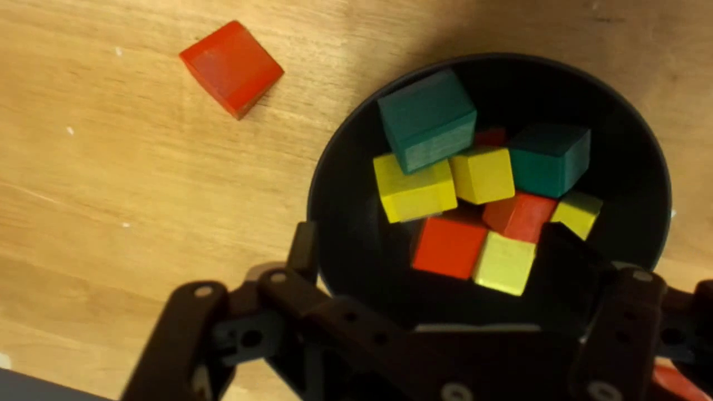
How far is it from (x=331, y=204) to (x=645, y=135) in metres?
0.148

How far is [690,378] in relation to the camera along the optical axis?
4.38 inches

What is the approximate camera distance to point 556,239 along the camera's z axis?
146mm

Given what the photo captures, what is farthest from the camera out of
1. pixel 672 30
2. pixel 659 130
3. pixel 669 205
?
pixel 659 130

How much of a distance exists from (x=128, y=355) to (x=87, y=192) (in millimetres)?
165

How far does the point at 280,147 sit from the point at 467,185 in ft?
0.403

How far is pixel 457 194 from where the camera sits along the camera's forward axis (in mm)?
235

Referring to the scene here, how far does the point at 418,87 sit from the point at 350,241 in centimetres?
9.9

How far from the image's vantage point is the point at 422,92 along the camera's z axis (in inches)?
7.59

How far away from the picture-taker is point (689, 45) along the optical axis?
0.694 ft

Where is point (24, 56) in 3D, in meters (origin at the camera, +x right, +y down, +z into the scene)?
(-0.218, -0.096, 0.267)

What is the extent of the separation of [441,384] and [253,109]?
226 mm

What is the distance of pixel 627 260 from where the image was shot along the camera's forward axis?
206 mm

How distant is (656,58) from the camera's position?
8.51 inches

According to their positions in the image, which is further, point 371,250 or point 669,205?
point 371,250

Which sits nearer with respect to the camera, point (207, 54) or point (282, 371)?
point (282, 371)

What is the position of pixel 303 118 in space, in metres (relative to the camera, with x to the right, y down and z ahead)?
(-0.034, -0.053, 0.258)

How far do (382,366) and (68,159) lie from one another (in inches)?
12.36

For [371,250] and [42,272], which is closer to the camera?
[371,250]

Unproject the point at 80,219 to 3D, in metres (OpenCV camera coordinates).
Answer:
(-0.215, 0.013, 0.318)

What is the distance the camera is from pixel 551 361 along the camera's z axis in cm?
8.6

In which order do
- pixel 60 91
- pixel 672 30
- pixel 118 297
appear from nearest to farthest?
pixel 672 30 → pixel 60 91 → pixel 118 297

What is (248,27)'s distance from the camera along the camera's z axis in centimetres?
23.9
